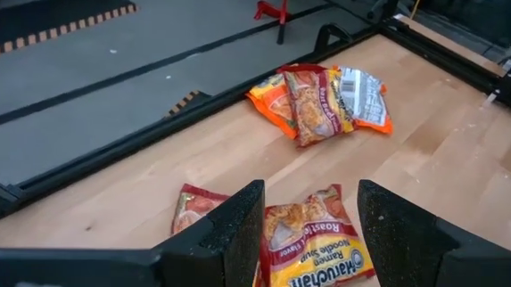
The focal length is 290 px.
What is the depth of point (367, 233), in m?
0.095
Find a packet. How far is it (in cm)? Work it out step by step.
Pixel: (323, 118)
Endpoints: (307, 64), (327, 138)
Span in pixels = sqrt((327 - 307)**2 + (138 - 64)**2) = 77 px
Physical span ~ 12.5 cm
Distance = focal length * physical span / span in pixels = 290 * 12.5 / 77 = 47.1 cm
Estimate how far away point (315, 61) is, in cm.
60.6
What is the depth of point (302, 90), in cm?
44.8
